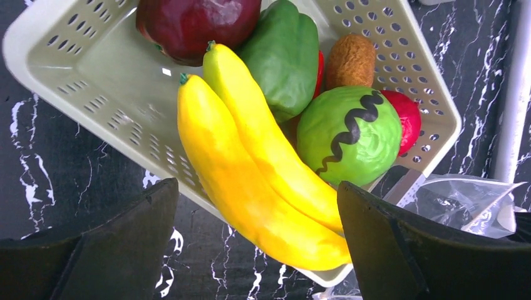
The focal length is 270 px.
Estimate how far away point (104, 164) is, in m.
0.227
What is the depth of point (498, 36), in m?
0.373
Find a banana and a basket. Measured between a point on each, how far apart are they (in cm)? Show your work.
Banana: at (290, 237), depth ≈ 17.2 cm
Basket: at (80, 56), depth ≈ 19.3 cm
Difference in the image plane ≈ 19.3 cm
Depth difference = 19.3 - 17.2 = 2.1 cm
Total distance = √(difference in the image plane² + depth difference²) = √(19.3² + 2.1²) = 19.4 cm
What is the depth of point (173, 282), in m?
0.283
